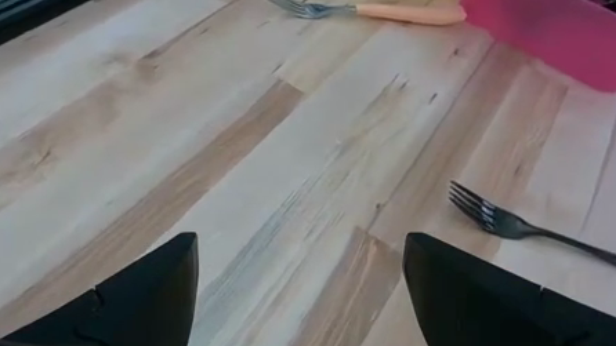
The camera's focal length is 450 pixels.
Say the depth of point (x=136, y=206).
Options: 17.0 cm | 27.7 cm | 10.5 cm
27.7 cm

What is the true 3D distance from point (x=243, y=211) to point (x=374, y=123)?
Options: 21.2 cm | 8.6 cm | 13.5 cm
13.5 cm

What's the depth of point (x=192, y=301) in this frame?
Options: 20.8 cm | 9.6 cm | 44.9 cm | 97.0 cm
9.6 cm

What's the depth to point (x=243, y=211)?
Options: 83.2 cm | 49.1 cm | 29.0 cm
29.0 cm

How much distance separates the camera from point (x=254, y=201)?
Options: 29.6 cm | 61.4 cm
29.6 cm

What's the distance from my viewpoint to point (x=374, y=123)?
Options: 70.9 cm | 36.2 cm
36.2 cm

